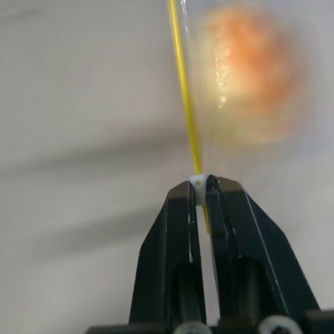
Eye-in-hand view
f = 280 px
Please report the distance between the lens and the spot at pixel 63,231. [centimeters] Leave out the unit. 14.2
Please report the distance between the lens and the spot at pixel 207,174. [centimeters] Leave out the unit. 9.9
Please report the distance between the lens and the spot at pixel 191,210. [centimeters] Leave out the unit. 7.8
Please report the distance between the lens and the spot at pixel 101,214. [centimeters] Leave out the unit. 15.1
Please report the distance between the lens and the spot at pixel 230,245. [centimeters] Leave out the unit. 6.6
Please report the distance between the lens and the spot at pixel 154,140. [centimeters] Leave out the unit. 17.4
